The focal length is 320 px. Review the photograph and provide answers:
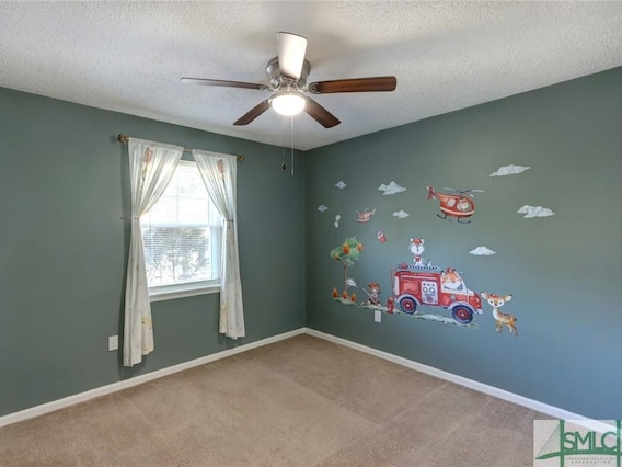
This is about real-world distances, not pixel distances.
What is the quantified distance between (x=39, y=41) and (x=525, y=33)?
275 centimetres

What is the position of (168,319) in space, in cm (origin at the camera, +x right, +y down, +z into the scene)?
(-142, 85, 312)

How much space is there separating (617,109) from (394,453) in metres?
2.74

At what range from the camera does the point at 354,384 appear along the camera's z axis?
2.95 m

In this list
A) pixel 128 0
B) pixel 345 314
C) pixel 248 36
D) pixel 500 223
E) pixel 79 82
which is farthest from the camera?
pixel 345 314

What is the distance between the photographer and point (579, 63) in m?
2.21

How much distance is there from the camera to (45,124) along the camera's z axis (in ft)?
8.03

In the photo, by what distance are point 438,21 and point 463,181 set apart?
158 centimetres

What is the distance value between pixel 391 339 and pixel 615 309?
1823 mm

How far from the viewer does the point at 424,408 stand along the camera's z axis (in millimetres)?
2580

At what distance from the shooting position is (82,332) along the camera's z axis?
2616mm

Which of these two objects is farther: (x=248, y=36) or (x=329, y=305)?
(x=329, y=305)

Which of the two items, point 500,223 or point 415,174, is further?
point 415,174

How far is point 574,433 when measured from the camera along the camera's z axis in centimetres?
233

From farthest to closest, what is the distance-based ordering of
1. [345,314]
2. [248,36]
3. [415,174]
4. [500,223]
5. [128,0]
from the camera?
[345,314]
[415,174]
[500,223]
[248,36]
[128,0]

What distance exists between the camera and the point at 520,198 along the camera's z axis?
2.68 meters

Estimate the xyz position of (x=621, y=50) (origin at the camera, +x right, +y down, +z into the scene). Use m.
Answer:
(1.91, -1.12, 2.07)

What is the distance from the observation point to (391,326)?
3.50 meters

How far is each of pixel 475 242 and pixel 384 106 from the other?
4.74ft

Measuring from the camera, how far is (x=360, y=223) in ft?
12.4

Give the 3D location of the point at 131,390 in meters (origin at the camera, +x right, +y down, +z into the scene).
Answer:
(-1.59, 1.39, 2.77)

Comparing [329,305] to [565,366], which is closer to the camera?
[565,366]

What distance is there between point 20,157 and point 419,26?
2.91 m
